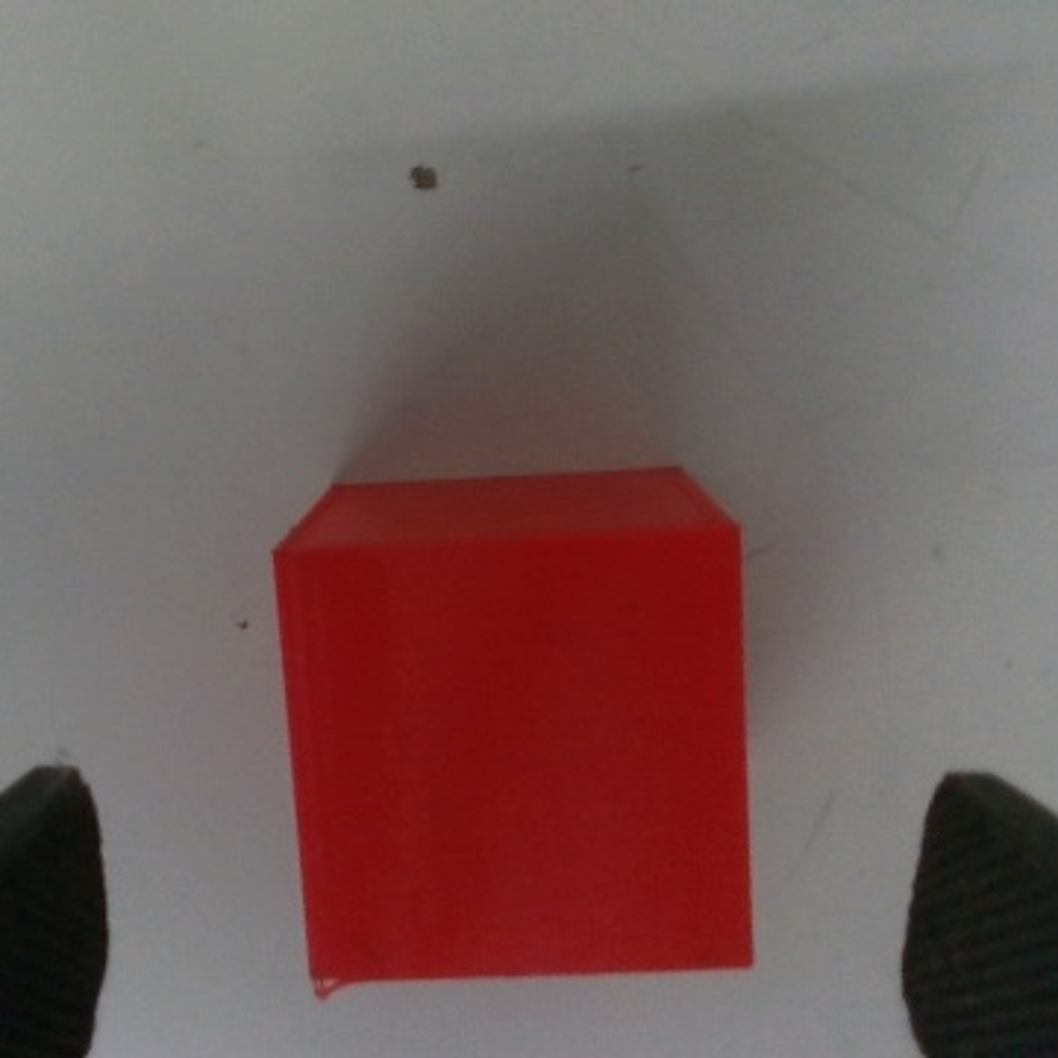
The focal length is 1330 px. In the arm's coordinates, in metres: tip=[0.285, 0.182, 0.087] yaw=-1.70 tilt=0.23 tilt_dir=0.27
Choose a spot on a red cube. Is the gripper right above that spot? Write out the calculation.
Red cube: pixel (509, 606)
Spot straight below the gripper: (511, 794)
Error right in the picture ≈ -0.001 m
Error up in the picture ≈ 0.020 m
Picture right, in the arm's axes = (cos(yaw), sin(yaw)) = (cos(-1.70), sin(-1.70)) = (-0.129, -0.992)
Picture up, in the arm's axes = (-sin(yaw), cos(yaw)) = (0.992, -0.129)
Move = error right × picture right + error up × picture up = -0.001 × (-0.129, -0.992) + 0.020 × (0.992, -0.129) = (0.020, -0.002) m
Goal = tip + move = (0.285, 0.182) + (0.020, -0.002) = (0.305, 0.180) m
Length of the move = √(0.020² + (-0.002)²) = 0.02010 m
Lined up (within 0.02 m)? 0.02010 ≥ 0.02, so no
